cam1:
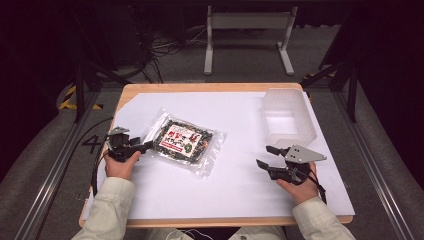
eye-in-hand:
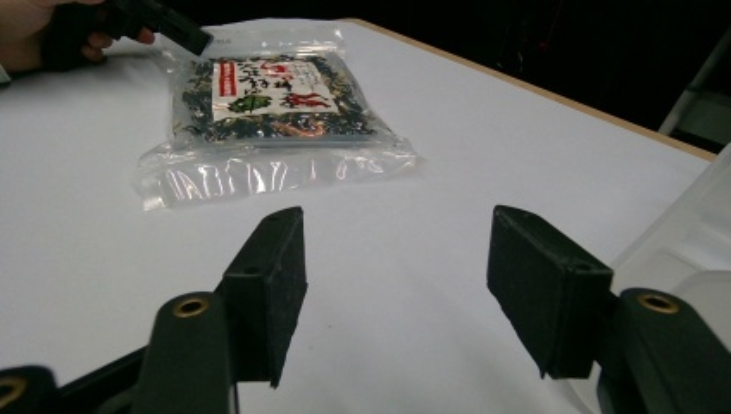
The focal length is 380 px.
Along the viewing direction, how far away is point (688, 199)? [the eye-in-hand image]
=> About 25 centimetres
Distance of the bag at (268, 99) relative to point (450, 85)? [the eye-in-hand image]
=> About 21 centimetres
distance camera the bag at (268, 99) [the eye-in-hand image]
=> About 31 centimetres
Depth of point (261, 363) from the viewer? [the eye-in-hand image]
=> About 7 centimetres
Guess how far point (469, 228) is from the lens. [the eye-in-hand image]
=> About 23 centimetres
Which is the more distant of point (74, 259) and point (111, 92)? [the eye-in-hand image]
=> Point (111, 92)
